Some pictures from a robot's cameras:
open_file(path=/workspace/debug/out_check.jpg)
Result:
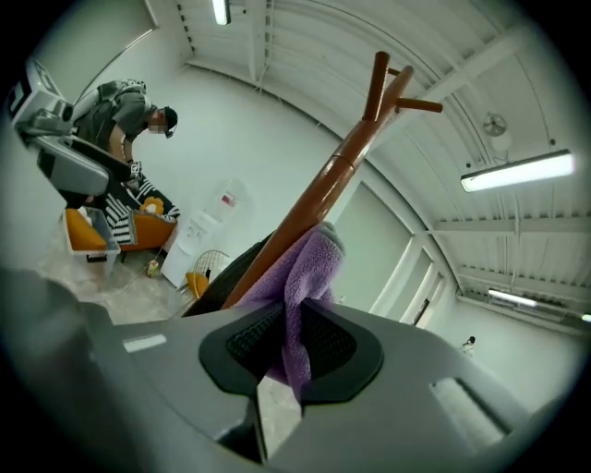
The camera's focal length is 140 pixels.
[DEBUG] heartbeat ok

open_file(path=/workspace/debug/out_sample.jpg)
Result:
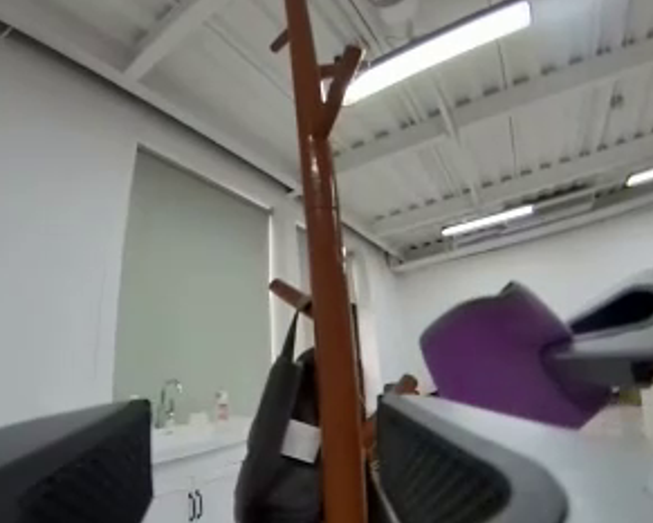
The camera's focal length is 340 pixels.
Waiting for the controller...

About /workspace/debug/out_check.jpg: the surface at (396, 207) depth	6.2 ft.
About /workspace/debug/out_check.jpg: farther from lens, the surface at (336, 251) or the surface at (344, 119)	The surface at (344, 119).
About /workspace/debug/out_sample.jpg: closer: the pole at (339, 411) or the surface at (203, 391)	The pole at (339, 411).
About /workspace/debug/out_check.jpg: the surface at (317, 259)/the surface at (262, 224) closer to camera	The surface at (317, 259).
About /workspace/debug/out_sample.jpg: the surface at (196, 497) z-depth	3.7 ft.
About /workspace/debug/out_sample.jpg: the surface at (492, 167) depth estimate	11.2 ft.
